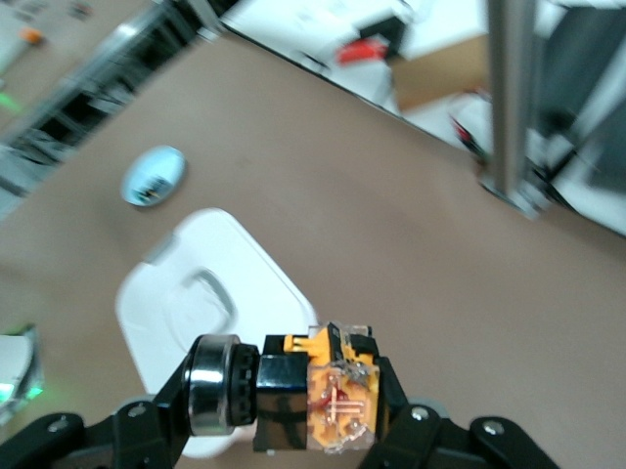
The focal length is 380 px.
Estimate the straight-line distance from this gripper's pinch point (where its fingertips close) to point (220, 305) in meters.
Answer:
0.38

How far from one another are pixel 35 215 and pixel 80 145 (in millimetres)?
285

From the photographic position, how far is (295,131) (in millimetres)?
879

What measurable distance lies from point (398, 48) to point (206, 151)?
0.53 m

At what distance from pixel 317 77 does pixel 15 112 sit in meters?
1.60

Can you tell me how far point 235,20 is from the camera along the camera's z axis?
1.30 meters

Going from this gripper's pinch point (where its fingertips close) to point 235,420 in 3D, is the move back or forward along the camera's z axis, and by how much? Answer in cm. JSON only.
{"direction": "back", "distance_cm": 3.4}

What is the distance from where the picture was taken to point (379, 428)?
0.424 ft

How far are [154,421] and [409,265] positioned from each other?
533 millimetres

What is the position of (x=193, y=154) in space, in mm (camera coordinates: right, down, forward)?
(-322, -214, 995)

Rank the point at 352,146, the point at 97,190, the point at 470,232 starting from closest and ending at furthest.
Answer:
the point at 470,232
the point at 352,146
the point at 97,190

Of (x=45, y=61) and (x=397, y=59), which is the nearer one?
(x=397, y=59)

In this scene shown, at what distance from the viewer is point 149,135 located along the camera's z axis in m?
1.14

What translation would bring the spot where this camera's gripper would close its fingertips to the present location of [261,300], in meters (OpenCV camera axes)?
(-0.060, 0.025, 0.337)

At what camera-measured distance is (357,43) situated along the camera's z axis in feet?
3.09

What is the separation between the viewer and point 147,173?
1004mm

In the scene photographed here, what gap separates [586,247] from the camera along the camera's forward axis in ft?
1.69

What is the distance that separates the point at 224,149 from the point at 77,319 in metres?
0.52

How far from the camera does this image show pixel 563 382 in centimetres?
45.0

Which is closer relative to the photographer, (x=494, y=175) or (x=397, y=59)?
(x=494, y=175)

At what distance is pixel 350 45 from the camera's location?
94.8cm

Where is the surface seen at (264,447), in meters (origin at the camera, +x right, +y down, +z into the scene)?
(-0.017, 0.073, 0.129)

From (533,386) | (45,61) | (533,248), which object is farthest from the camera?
(45,61)

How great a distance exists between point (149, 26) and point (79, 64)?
0.36m

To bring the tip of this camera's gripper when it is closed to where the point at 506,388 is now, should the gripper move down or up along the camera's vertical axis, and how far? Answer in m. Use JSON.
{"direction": "down", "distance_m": 0.131}

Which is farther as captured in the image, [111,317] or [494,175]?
[111,317]

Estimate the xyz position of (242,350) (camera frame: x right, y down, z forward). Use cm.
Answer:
(-2.7, 4.2, 13.8)
